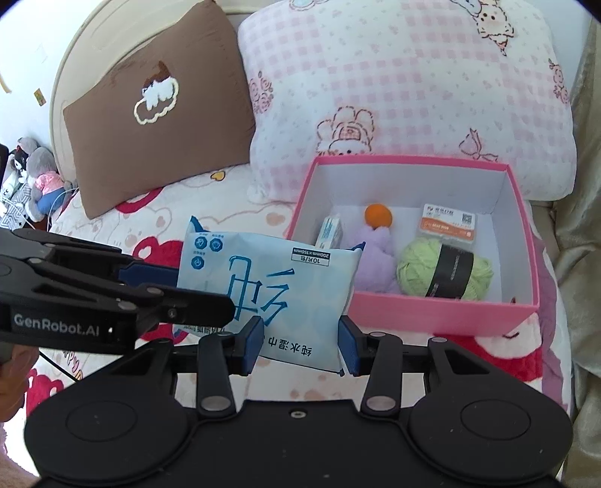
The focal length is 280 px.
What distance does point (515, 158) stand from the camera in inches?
12.58

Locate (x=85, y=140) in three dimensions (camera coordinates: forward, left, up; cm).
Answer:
(54.8, 58.1, 32.8)

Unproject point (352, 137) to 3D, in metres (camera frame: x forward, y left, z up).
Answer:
(0.396, -0.086, 0.189)

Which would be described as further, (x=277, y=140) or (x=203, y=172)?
(x=203, y=172)

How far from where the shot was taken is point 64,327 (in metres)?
0.066

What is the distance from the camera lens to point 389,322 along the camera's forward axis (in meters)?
0.310

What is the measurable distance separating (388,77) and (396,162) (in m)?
0.146

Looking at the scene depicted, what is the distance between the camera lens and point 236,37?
38.7 centimetres

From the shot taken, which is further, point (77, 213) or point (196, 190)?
point (77, 213)

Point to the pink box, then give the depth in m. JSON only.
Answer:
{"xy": [443, 315], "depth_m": 0.256}

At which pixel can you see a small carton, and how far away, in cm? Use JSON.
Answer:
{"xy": [331, 233], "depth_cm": 38.3}

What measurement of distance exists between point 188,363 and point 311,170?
0.331 metres

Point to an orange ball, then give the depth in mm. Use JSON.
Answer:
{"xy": [378, 214], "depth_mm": 385}

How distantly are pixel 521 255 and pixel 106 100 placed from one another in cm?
86.9

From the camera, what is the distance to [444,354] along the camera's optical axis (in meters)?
0.075

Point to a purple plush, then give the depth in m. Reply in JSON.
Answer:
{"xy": [373, 258], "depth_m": 0.350}

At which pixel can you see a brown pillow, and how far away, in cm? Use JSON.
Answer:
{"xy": [157, 109], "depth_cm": 46.5}

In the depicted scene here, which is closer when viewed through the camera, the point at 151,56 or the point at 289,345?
the point at 289,345

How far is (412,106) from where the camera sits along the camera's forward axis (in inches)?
13.91

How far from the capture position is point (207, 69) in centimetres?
40.7

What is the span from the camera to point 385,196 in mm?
409

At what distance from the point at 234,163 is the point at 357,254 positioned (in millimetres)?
503

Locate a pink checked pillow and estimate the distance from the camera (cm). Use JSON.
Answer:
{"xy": [394, 82], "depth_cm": 34.4}
